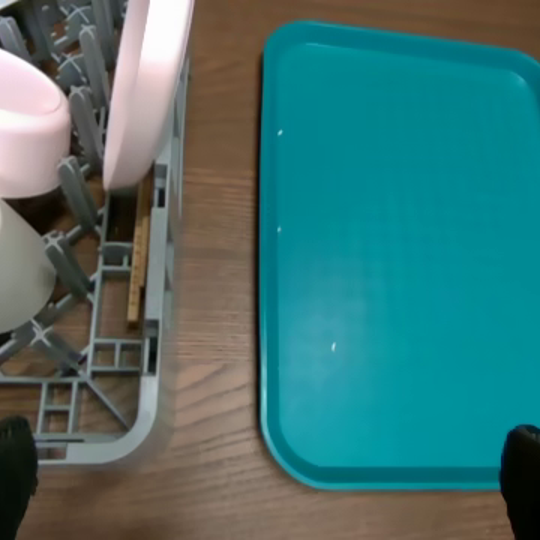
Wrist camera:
For a straight-on approach to the plate at [150, 90], shift the end effector 6 centimeters left and 5 centimeters up.
Counting only the direction the gripper points, the plate at [150, 90] is ahead of the jaw tips by 18 centimeters.
